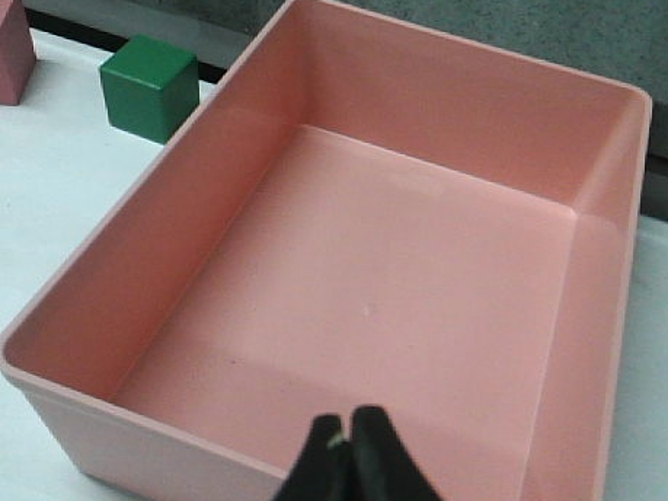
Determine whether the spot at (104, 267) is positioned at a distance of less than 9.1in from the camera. no
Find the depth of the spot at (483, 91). 18.6in
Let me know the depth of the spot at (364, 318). 16.8in
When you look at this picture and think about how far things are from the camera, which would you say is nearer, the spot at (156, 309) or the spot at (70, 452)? the spot at (70, 452)
